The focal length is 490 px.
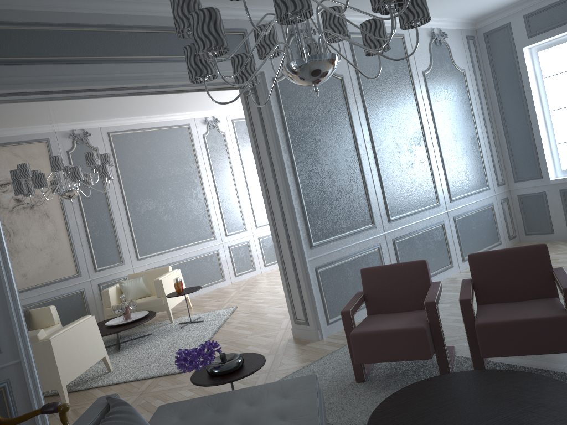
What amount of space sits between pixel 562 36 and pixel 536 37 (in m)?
0.27

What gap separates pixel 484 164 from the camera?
5751 millimetres

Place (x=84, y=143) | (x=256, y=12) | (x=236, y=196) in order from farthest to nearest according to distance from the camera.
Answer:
1. (x=236, y=196)
2. (x=84, y=143)
3. (x=256, y=12)

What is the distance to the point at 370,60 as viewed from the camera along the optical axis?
4.77 meters

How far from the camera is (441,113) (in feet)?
17.6

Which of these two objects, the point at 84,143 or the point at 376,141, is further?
the point at 84,143

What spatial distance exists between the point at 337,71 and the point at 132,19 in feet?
6.22

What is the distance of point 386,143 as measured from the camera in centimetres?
477

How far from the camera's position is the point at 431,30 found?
17.8 feet

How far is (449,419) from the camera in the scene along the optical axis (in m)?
1.94

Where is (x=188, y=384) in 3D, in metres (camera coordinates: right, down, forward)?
(-0.71, 1.35, 3.68)

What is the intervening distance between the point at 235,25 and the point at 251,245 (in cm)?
467

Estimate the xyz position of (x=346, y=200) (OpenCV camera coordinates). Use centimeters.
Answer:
(56, -3, 437)

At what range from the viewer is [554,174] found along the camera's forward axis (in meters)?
5.73

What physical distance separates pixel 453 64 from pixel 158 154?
13.8 feet

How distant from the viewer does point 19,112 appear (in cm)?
545

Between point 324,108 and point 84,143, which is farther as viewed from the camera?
point 84,143

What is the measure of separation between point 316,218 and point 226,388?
1522 mm

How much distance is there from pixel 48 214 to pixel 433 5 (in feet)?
16.9

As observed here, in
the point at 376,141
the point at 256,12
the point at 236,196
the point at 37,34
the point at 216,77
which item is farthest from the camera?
the point at 236,196

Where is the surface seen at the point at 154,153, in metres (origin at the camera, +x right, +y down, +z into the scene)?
(-1.89, -0.74, 7.21)

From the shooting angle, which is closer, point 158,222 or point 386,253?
point 386,253

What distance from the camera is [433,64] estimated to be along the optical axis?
5.38m
